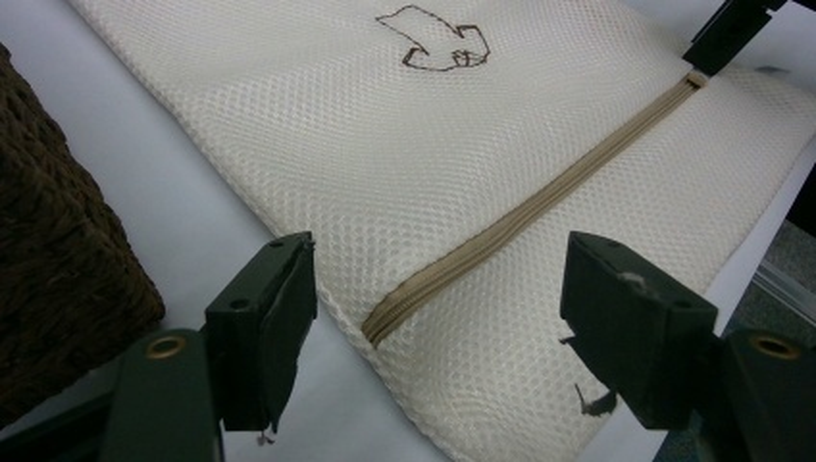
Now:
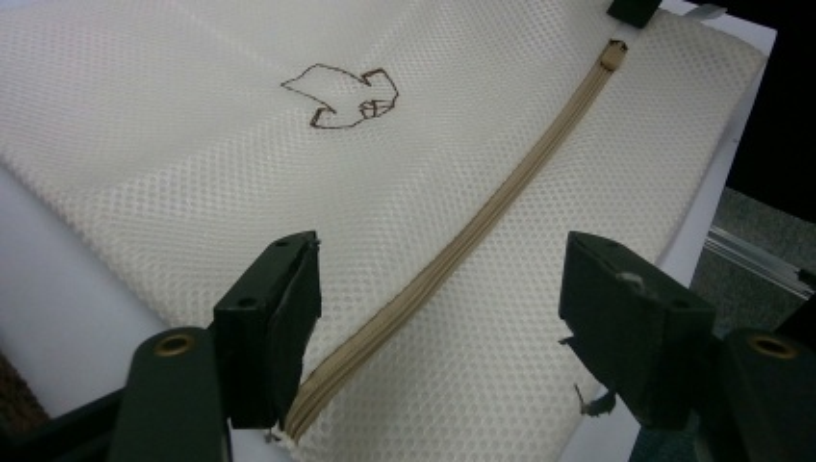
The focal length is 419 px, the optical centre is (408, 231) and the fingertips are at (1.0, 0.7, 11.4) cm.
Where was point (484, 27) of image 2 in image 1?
[575, 14]
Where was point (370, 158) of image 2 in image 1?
[460, 104]
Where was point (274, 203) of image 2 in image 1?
[364, 128]
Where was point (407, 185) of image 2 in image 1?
[495, 135]
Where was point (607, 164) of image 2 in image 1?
[685, 162]
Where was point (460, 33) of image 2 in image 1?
[553, 13]
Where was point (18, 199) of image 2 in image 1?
[126, 87]
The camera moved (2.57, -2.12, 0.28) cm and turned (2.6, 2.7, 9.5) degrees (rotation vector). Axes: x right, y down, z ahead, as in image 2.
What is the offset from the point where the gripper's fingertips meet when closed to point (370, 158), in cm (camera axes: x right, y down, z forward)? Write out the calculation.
Same point in image 1: (460, 104)
Lens distortion: small
Without the rotation = (460, 104) rotated by (-2.6, -2.7, -9.5) degrees = (420, 120)
Disparity in x = 420 - 370 = 50 px
Pixels from centre = 420 - 408 = 12 px
Depth = (focal length * move right - pixels from centre * move ahead) / disparity = (419 * 2.57 - 12 * 0.28) / 50 = (1076.83 - 3.36) / 50 = 1073.47 / 50 = 21.5 cm
Right of the camera = (x - centre x) * depth / focal length = (370 - 408) * 21.5 / 419 = -1.9 cm
Down from the camera = (y - centre y) * depth / focal length = (158 - 231) * 21.5 / 419 = -3.7 cm
Offset = (right, down, depth) - fingertips = (-1.9, -3.7, 21.5) - (1.0, 0.7, 11.4) = (-2.9, -4.4, 10.1) cm
Between the fingers? no
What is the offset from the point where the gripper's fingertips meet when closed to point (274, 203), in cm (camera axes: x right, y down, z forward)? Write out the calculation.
Same point in image 1: (364, 128)
Lens distortion: small
Without the rotation = (364, 128) rotated by (-2.6, -2.7, -9.5) degrees = (330, 157)
Disparity in x = 330 - 274 = 56 px
Pixels from centre = 330 - 408 = -78 px
Depth = (focal length * move right - pixels from centre * move ahead) / disparity = (419 * 2.57 - (-78) * 0.28) / 56 = (1076.83 - (-21.84)) / 56 = 1098.67 / 56 = 19.6 cm
Right of the camera = (x - centre x) * depth / focal length = (274 - 408) * 19.6 / 419 = -6.3 cm
Down from the camera = (y - centre y) * depth / focal length = (203 - 231) * 19.6 / 419 = -1.3 cm
Offset = (right, down, depth) - fingertips = (-6.3, -1.3, 19.6) - (1.0, 0.7, 11.4) = (-7.3, -2.0, 8.2) cm
Between the fingers? no
